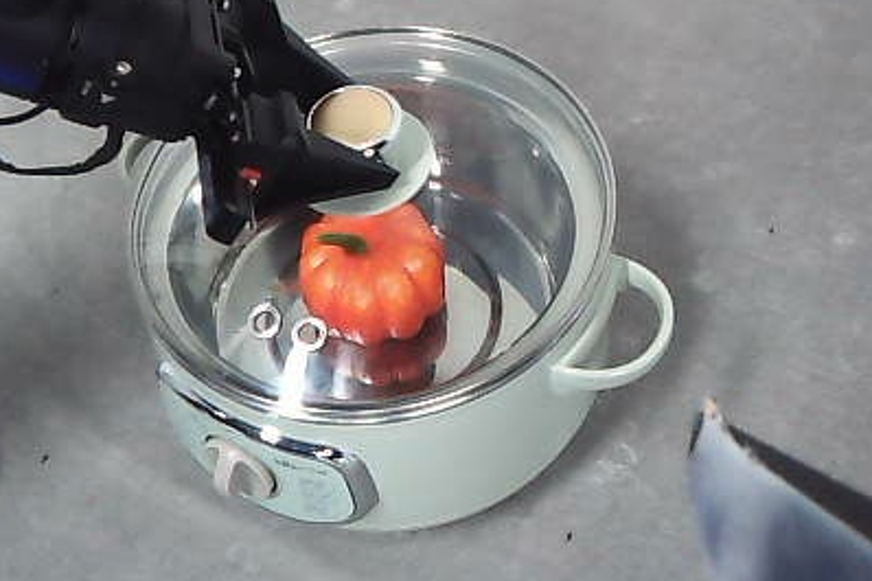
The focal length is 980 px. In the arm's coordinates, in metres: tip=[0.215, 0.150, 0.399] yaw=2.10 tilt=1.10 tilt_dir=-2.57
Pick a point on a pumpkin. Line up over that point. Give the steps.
Pumpkin: at (373, 272)
Where the gripper would land: below the picture
Gap right in the picture ≈ -0.008 m
Gap up in the picture ≈ 0.254 m
Picture right, in the arm's axes = (cos(yaw), sin(yaw)) = (cos(2.10), sin(2.10)) = (-0.505, 0.863)
Picture up, in the arm's axes = (-sin(yaw), cos(yaw)) = (-0.863, -0.505)
Move = gap right · picture right + gap up · picture up = -0.008 · (-0.505, 0.863) + 0.254 · (-0.863, -0.505) = (-0.215, -0.135) m
Goal = tip + move = (0.215, 0.150) + (-0.215, -0.135) = (0.000, 0.015) m
Distance to move = √((-0.215)² + (-0.135)²) = 0.254 m
Already lined up (within 0.02 m)? 0.254 ≥ 0.02, so no
